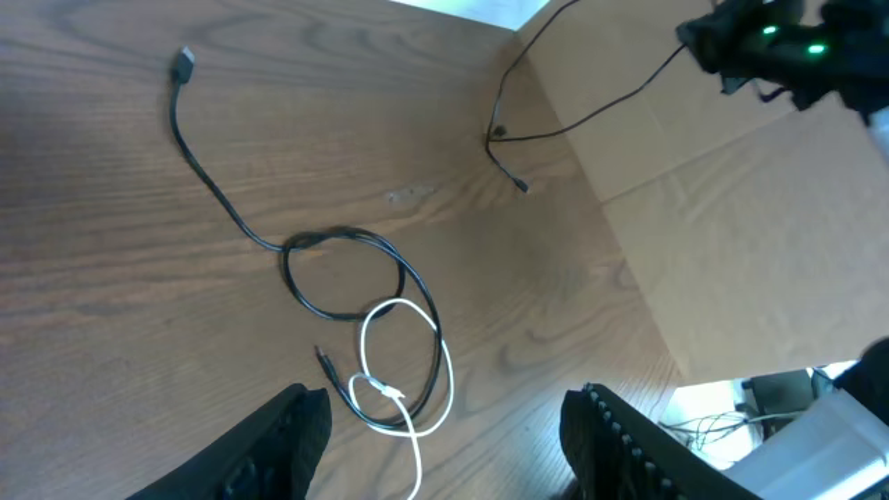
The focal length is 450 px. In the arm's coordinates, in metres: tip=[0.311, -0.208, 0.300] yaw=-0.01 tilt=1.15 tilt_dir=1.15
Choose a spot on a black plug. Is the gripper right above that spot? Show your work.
Black plug: pixel (181, 71)
Where the gripper would land: (136, 478)
Error right in the picture ≈ -0.071 m (measured parallel to the ground, though from here the point appears right of the landing spot)
Error up in the picture ≈ 0.329 m
Picture right, in the arm's axes = (cos(yaw), sin(yaw)) = (cos(-0.01), sin(-0.01)) = (1.000, -0.010)
Picture up, in the arm's axes = (-sin(yaw), cos(yaw)) = (0.010, 1.000)
Move = error right × picture right + error up × picture up = -0.071 × (1.000, -0.010) + 0.329 × (0.010, 1.000) = (-0.068, 0.330) m
Goal = tip + move = (0.311, -0.208) + (-0.068, 0.330) = (0.243, 0.122) m
Distance to move = √((-0.068)² + 0.330²) = 0.337 m
Lined up (within 0.02 m)? 0.337 ≥ 0.02, so no
